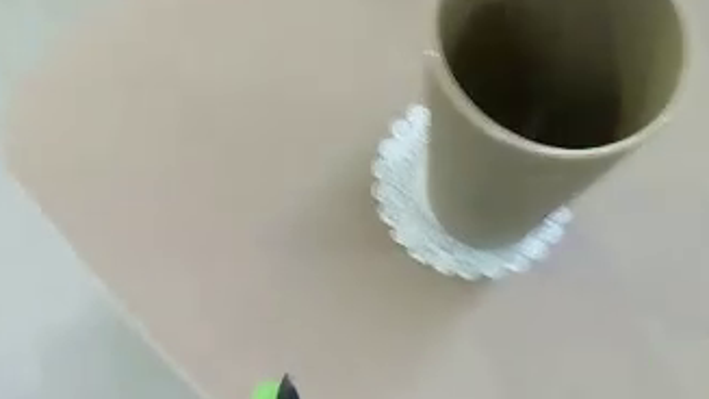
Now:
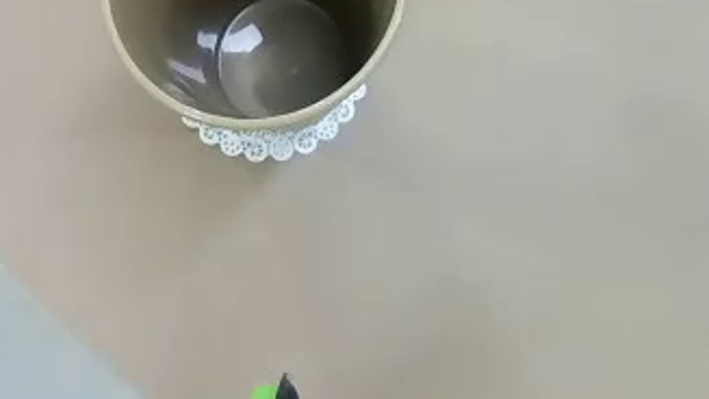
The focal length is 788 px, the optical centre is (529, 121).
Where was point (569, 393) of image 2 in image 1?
out of view
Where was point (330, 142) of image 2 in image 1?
[539, 262]
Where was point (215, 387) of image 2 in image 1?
out of view
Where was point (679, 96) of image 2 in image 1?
out of view
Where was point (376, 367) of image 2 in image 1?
out of view
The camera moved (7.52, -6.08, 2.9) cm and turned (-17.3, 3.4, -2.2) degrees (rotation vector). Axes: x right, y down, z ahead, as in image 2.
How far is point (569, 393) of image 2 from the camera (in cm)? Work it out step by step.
Match in image 1: out of view, so can't triangulate
Depth by eye ≈ 37.6 cm
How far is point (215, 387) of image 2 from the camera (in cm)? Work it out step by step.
Match in image 1: out of view, so can't triangulate
Depth by eye ≈ 33.3 cm
